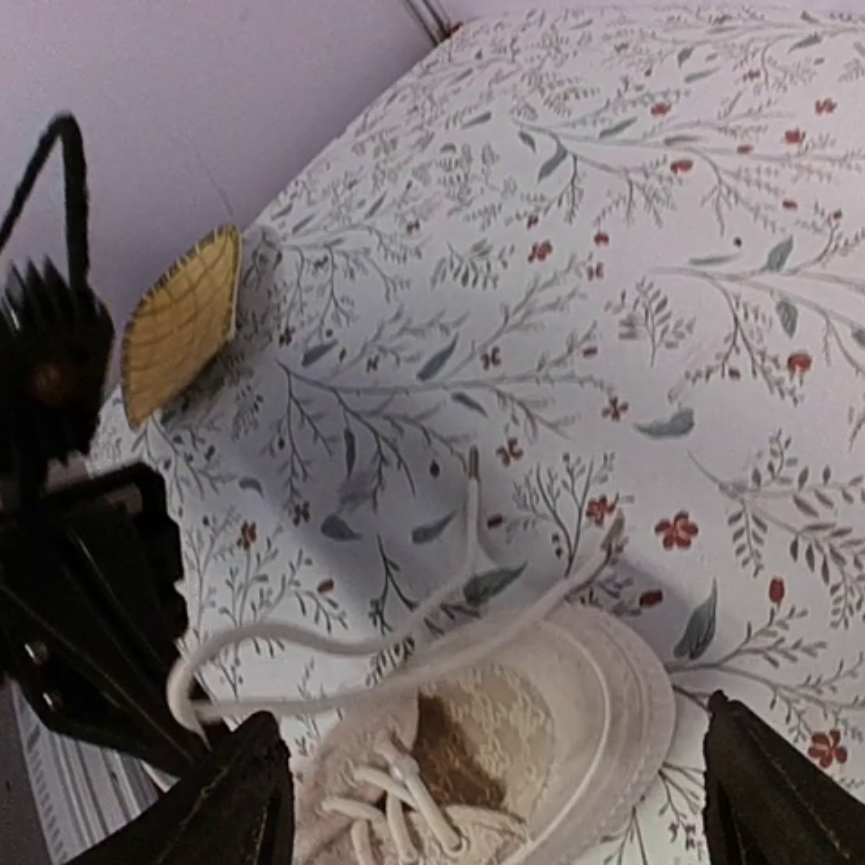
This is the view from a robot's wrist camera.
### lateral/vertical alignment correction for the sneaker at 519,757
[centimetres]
right 0.9, down 8.4

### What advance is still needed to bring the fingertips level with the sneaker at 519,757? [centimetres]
5.4

